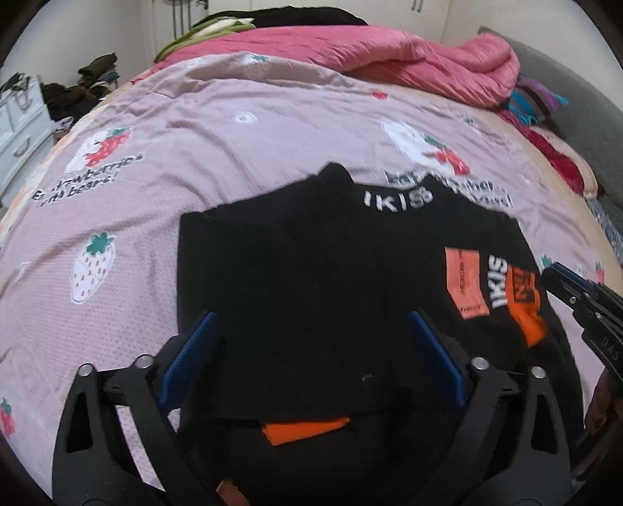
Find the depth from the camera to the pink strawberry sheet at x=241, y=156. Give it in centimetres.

That's 25.6 centimetres.

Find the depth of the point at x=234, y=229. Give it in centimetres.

That's 18.6 centimetres.

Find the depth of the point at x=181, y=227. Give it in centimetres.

That's 17.8 centimetres.

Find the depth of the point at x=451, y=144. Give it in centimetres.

That's 37.5 centimetres.

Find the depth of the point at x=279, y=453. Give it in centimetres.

That's 10.4 centimetres.

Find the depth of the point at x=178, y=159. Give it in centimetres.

That's 24.4 centimetres.

